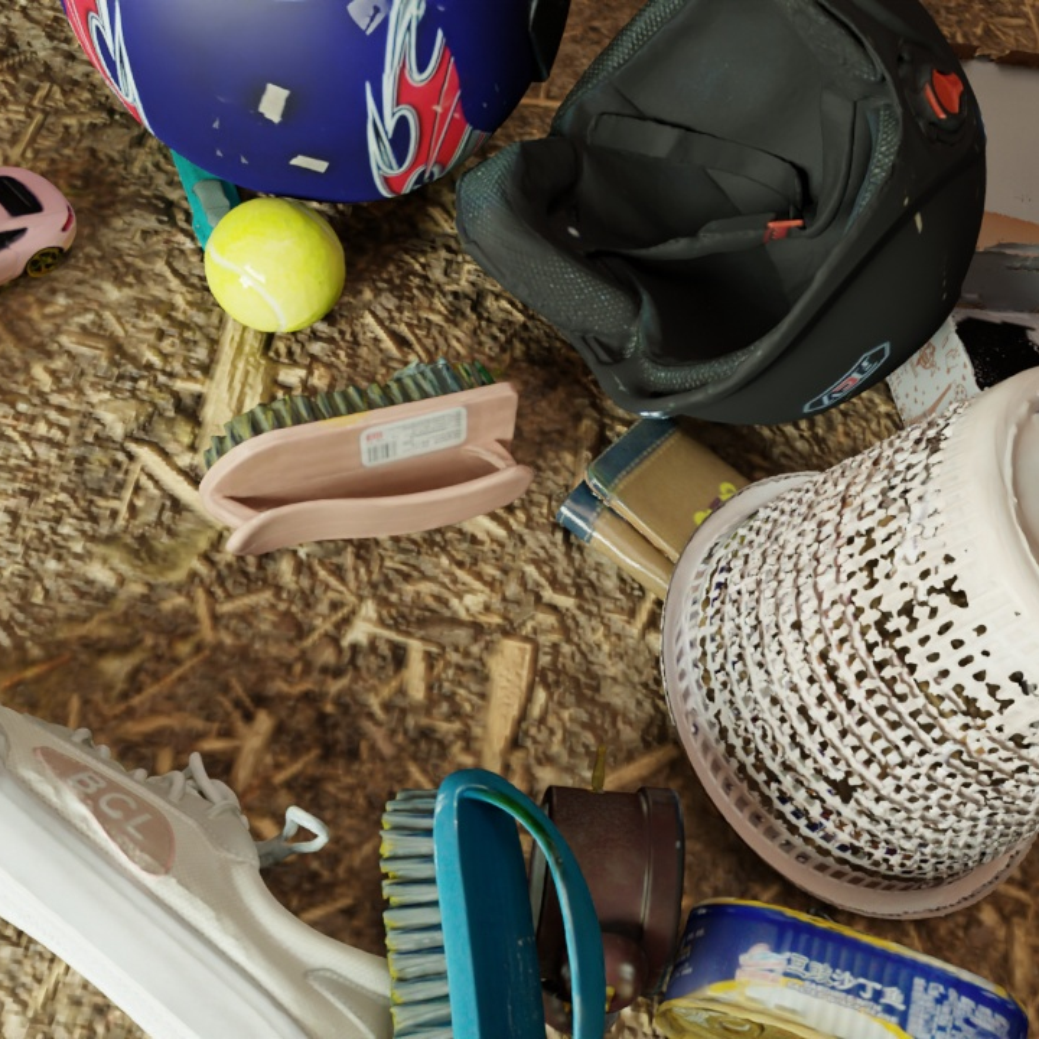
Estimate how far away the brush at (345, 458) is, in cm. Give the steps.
Opposite edges: (199, 496), (516, 418)
Physical size parallel to the image plane ≈ 14.9 cm
Size in the image = √((516 - 199)² + (496 - 418)²) = 326 px
Focal length ≈ 1320 px
Depth = focal length · physical size / size in the image = 1320 · 14.9 / 326 = 60.3 cm
